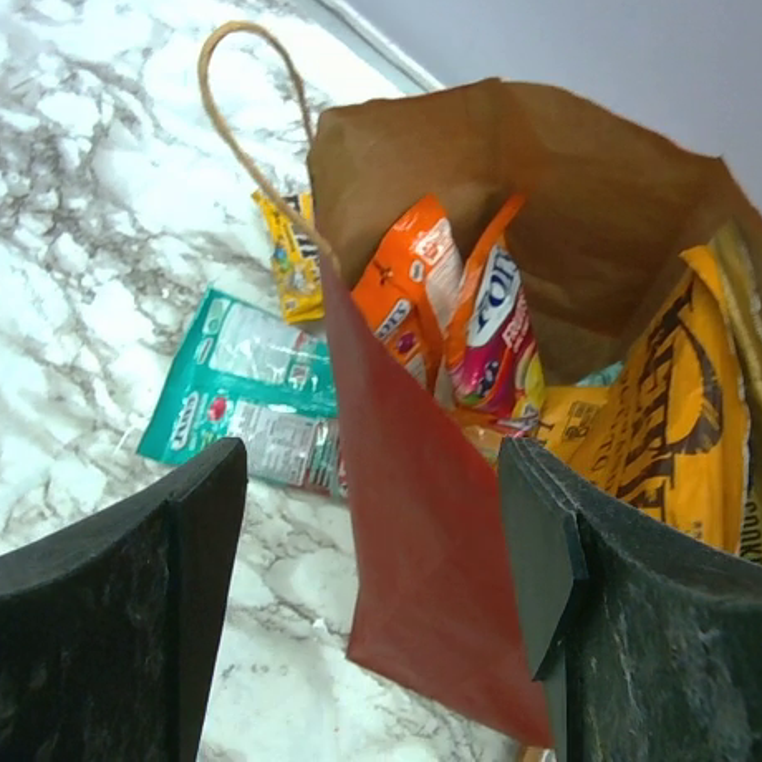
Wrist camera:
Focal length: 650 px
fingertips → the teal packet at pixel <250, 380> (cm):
33.6
